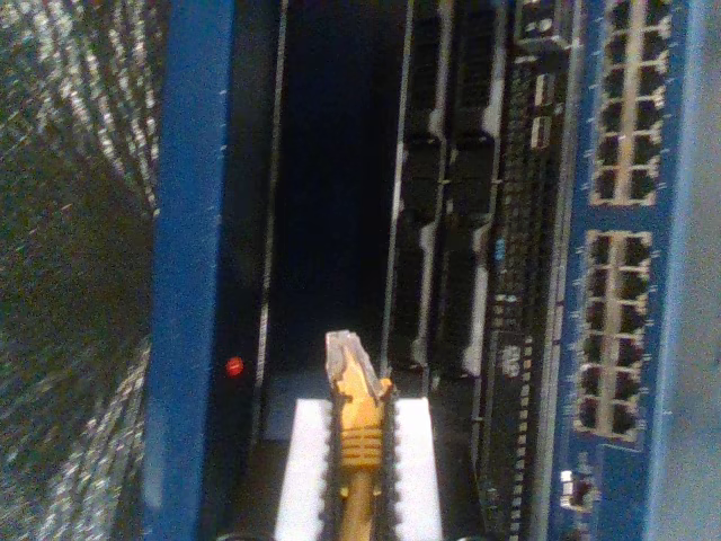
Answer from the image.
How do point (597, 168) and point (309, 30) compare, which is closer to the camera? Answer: point (597, 168)
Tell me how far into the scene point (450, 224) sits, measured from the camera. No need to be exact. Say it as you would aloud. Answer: three hundred thirty millimetres
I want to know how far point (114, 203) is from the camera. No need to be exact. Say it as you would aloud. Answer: three hundred thirty-two millimetres
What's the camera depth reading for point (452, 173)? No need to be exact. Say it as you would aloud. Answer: three hundred thirty-one millimetres
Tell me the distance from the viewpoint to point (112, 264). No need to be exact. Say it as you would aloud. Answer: three hundred thirty-four millimetres
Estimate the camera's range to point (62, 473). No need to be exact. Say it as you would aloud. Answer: three hundred fifteen millimetres
